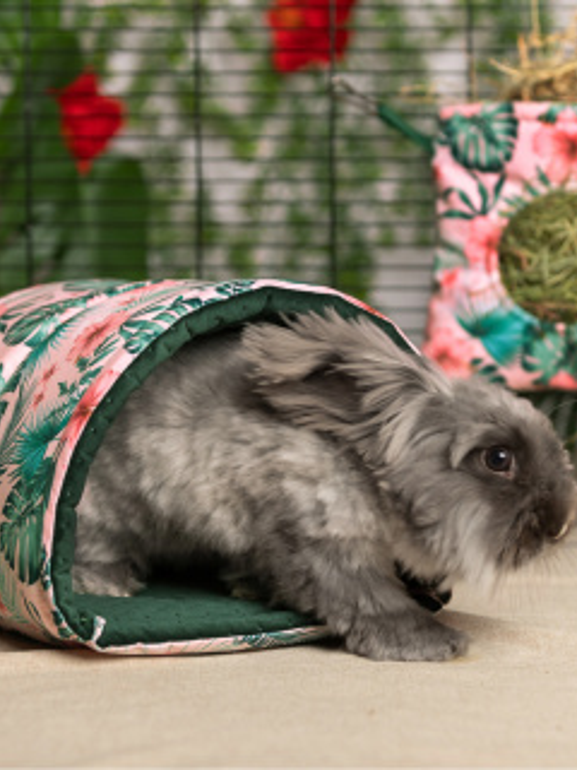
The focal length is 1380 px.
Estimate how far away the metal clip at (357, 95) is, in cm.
325.0
